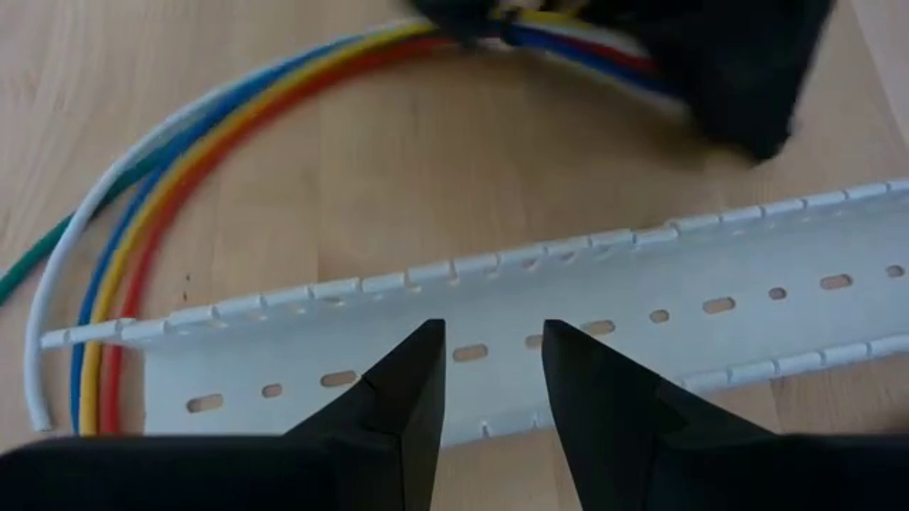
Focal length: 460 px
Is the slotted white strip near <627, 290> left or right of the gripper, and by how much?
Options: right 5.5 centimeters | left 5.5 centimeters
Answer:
right 5.5 centimeters
